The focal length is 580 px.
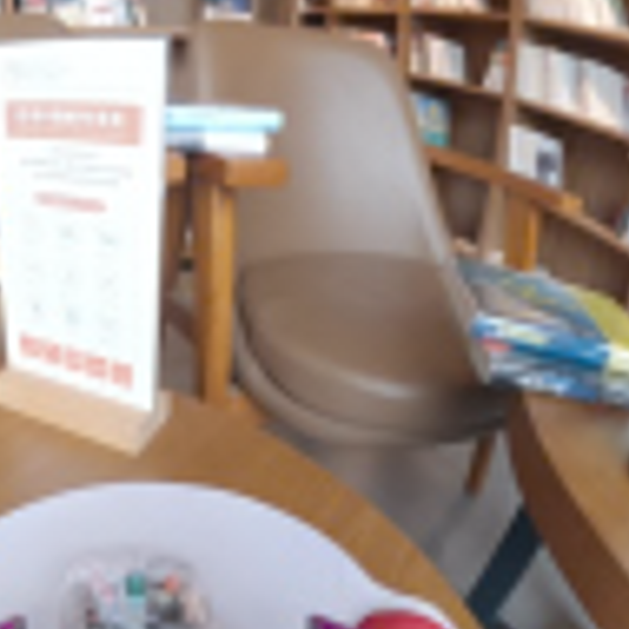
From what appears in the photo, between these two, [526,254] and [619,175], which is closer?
[526,254]

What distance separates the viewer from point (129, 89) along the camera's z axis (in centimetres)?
24.7

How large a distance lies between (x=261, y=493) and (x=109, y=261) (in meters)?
0.147

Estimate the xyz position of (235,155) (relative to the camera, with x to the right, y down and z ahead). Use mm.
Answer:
(-77, -169, 595)

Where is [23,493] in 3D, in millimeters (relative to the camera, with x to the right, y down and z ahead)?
(-148, 90, 260)

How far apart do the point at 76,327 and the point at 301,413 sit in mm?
409

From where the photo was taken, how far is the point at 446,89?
2929 mm

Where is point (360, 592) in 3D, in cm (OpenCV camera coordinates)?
(2.6, 12.4, 24.5)

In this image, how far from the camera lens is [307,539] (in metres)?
0.271

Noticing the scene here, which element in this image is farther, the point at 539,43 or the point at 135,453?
the point at 539,43

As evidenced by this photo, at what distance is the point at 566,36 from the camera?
200.5cm

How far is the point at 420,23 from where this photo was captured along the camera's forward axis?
9.407 ft

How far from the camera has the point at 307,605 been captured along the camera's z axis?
234 mm

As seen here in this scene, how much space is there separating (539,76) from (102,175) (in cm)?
230.8

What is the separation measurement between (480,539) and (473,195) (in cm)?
207.8

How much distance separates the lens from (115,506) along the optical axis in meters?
0.264

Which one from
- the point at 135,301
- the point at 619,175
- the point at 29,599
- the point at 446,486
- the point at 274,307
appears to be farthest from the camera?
the point at 619,175

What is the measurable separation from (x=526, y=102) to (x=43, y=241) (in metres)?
2.294

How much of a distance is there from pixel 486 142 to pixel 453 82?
0.346 metres

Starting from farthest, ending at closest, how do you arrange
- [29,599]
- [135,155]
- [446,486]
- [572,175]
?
[572,175], [446,486], [135,155], [29,599]

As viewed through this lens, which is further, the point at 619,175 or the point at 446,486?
the point at 619,175

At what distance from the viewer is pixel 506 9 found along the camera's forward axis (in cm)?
237.0

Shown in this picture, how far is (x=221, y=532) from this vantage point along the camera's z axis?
26.4 centimetres
